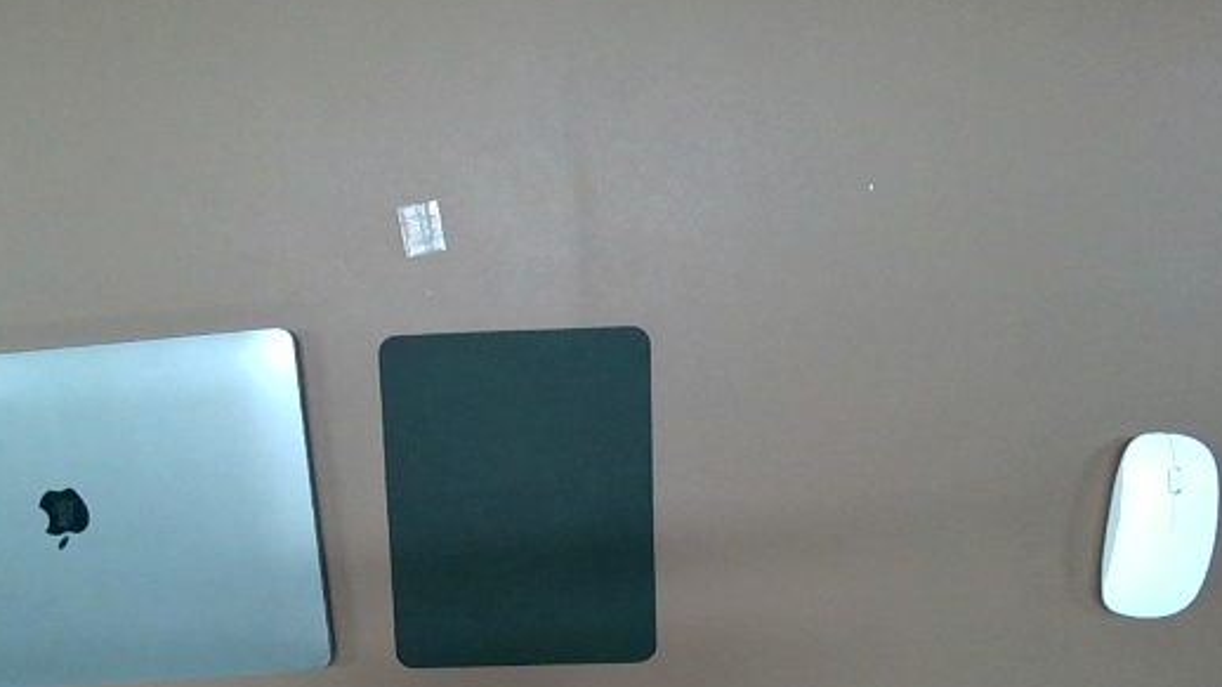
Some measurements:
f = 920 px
If this image had been mistakenly mirrored left-to-right, on which side of the small pale tag at (421, 227) would the mouse at (1157, 525) appear, left or right?
=> left
If the small pale tag at (421, 227) were dragged vertically to the bottom of the photo, would the bottom-right quarter contain it?
=> no
